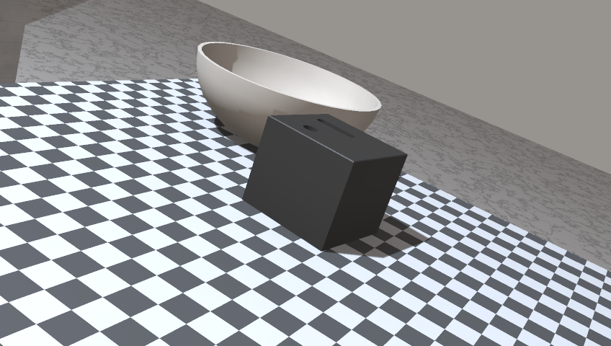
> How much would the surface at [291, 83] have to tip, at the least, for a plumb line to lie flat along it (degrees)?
24 deg
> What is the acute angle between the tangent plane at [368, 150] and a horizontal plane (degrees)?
0 deg
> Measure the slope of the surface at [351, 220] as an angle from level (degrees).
90 deg
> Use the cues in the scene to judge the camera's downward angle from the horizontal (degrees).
19 deg
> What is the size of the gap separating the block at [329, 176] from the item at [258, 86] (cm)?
2.0 centimetres
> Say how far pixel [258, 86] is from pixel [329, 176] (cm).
11.1 centimetres
